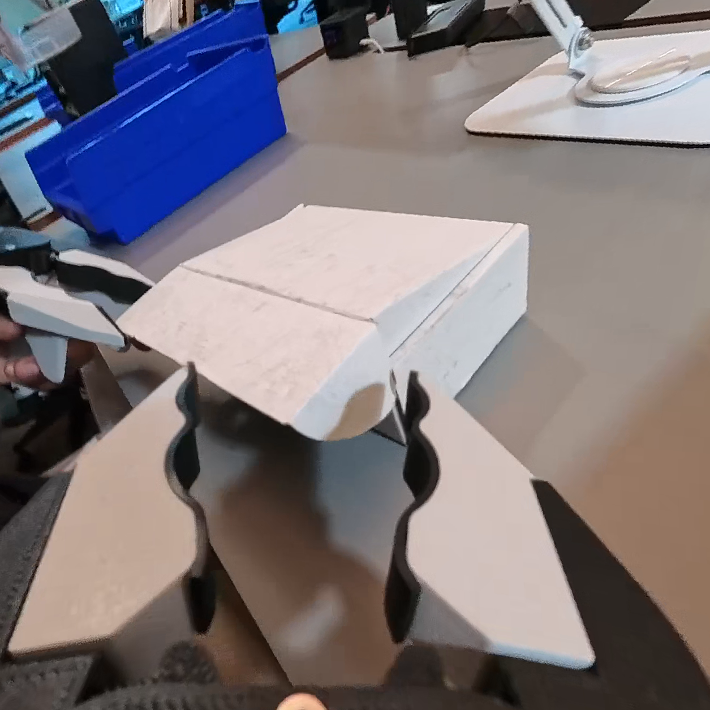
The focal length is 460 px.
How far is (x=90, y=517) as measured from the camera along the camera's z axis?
0.236 feet

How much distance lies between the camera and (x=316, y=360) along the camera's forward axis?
0.170 metres

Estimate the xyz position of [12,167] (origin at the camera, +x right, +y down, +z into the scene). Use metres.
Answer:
(-0.892, -0.475, 1.145)

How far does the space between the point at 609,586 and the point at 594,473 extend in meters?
0.130

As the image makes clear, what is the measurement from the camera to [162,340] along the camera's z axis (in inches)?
8.39

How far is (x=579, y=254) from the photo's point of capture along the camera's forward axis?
0.289m

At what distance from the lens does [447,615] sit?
6.4cm

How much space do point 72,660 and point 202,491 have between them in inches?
7.43

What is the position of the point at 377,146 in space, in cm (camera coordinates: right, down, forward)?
(1.7, -20.8, 50.5)

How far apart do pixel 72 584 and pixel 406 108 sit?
0.587 m

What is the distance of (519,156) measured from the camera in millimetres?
395

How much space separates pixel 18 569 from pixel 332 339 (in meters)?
0.129

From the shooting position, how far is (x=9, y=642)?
0.052 m

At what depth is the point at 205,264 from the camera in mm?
255

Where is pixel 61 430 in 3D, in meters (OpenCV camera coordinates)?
(-1.018, 0.266, 1.442)

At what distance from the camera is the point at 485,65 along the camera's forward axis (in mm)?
573
